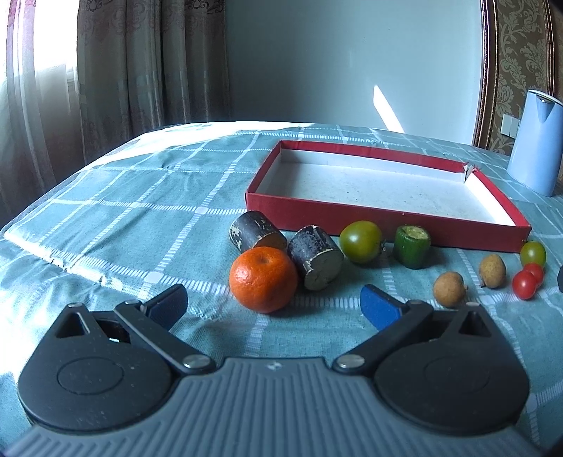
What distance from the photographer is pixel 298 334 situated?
14.6 cm

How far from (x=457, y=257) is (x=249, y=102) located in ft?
4.188

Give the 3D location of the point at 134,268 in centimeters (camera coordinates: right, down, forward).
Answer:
(-11.4, 3.8, 19.1)

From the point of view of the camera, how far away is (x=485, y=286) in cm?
16.8

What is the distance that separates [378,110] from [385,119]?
53mm

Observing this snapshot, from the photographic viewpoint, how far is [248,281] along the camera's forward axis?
5.99 inches

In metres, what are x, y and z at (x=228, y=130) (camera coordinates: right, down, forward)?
(-0.106, -0.214, 0.576)

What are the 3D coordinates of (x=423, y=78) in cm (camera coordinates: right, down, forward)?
(64.6, -62.4, 87.2)

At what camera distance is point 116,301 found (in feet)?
0.516

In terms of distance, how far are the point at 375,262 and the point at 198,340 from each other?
0.485 feet

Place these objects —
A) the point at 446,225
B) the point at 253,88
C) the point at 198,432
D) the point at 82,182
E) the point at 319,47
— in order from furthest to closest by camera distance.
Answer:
the point at 253,88
the point at 319,47
the point at 82,182
the point at 446,225
the point at 198,432

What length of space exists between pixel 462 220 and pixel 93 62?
1030 mm

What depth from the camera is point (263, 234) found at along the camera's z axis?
186mm

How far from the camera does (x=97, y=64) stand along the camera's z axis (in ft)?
2.027

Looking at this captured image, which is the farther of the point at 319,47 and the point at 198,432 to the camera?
the point at 319,47

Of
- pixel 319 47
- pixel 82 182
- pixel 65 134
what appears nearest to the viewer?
pixel 82 182

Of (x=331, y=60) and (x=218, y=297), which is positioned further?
(x=331, y=60)

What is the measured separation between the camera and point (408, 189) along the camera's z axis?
31.9cm

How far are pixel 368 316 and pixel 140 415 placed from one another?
0.119m

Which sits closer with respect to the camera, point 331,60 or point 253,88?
point 331,60

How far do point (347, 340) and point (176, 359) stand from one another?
11.0 centimetres

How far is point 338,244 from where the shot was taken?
223 millimetres

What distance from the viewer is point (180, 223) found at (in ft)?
0.821
